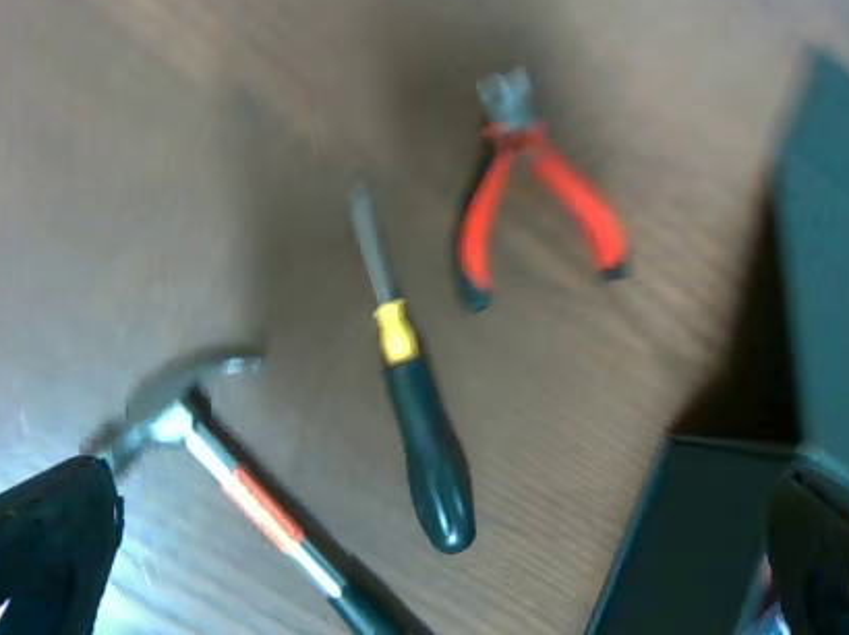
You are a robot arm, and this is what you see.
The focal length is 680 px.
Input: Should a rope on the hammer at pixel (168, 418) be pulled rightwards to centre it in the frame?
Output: yes
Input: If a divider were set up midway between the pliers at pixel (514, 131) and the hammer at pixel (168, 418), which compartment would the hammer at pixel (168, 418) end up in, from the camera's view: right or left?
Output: left
